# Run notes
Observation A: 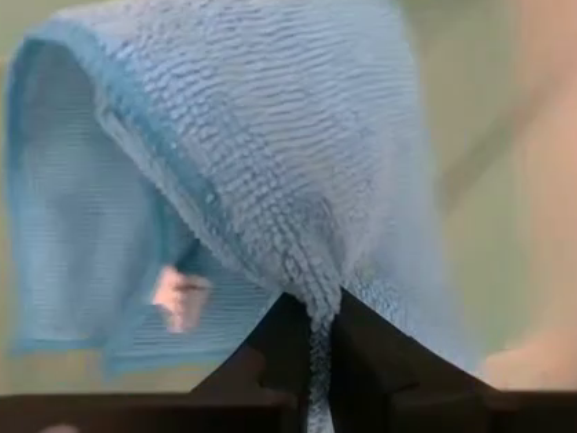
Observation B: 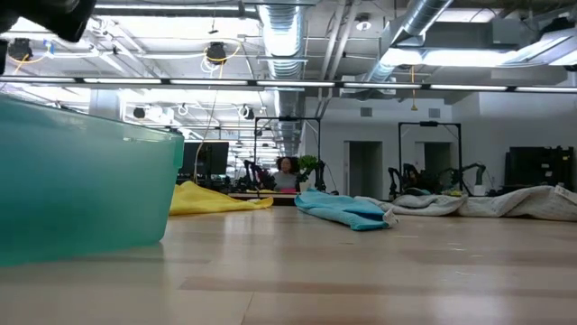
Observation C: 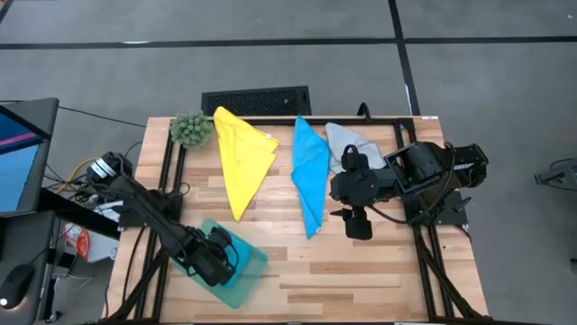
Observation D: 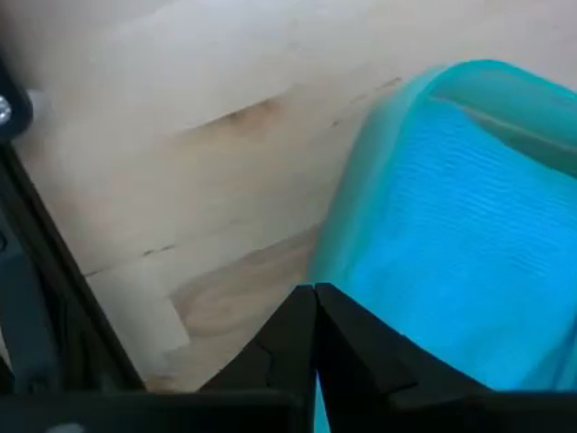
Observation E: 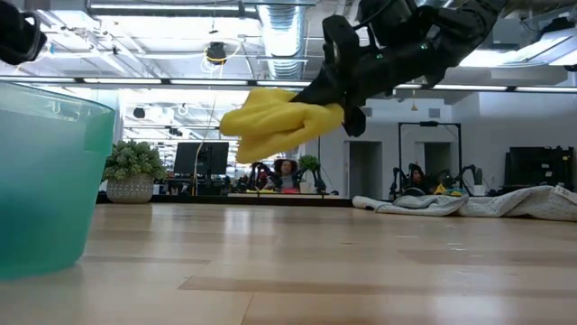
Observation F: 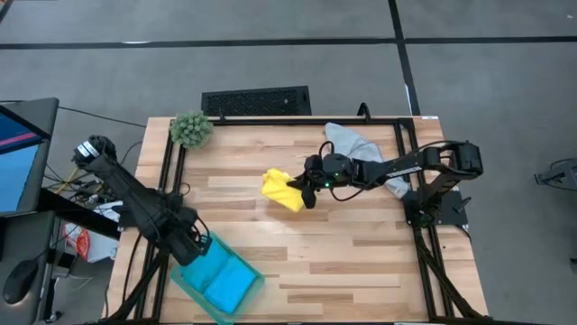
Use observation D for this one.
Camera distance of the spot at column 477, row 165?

~151 millimetres

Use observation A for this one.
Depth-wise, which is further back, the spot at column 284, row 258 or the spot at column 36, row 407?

The spot at column 284, row 258

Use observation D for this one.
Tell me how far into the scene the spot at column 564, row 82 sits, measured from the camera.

~179 millimetres

